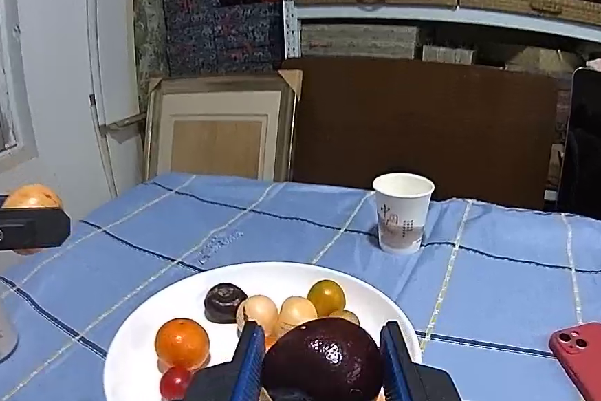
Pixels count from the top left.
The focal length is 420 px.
1. With equal real widths, which would appear wider in the image: the paper cup or the dark maroon chestnut?
The dark maroon chestnut
2. If the camera faces along -z, as in OpenGL, which would have the smaller z coordinate, the dark maroon chestnut or the paper cup?
The paper cup
3. Which side of centre would the white plate at pixel (135, 364) appear on in a copy of this photo wrongly mirrored left-to-right twice, left or right?
Left
